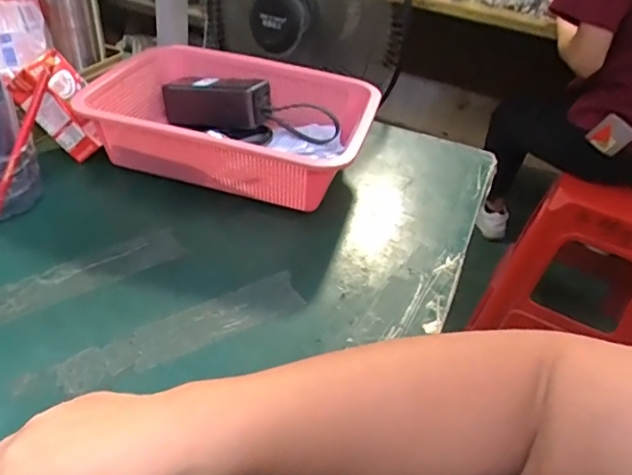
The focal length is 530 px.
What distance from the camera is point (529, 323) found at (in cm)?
133.9

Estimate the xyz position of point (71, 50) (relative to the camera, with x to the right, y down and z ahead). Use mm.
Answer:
(-310, -237, 654)

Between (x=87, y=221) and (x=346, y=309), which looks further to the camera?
(x=87, y=221)

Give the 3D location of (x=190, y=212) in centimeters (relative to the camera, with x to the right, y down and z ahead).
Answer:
(-12.7, -2.5, 52.5)

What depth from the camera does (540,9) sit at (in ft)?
3.609

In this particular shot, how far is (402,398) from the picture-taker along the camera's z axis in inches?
10.80

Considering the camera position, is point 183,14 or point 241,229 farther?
point 183,14

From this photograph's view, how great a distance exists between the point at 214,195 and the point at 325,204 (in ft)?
0.386

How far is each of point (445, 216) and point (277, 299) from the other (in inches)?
8.94

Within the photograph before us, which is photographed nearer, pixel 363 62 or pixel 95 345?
pixel 95 345

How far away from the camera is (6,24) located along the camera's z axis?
57.2cm

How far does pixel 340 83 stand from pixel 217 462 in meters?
0.498

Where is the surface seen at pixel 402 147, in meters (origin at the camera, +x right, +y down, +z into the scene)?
(0.112, -0.117, 0.696)

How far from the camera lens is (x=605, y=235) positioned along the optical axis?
3.844ft

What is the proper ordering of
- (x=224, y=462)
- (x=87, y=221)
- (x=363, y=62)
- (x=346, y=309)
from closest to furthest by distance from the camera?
(x=224, y=462)
(x=346, y=309)
(x=87, y=221)
(x=363, y=62)

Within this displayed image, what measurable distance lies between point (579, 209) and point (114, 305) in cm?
101.7

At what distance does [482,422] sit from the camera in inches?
10.57

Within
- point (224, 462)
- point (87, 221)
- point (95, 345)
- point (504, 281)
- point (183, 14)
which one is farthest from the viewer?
point (504, 281)

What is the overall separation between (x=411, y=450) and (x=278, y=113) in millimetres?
485

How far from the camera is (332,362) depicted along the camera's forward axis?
28.2cm

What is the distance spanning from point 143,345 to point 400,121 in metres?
1.827

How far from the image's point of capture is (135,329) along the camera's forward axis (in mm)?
407

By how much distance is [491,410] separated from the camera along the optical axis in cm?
27.1
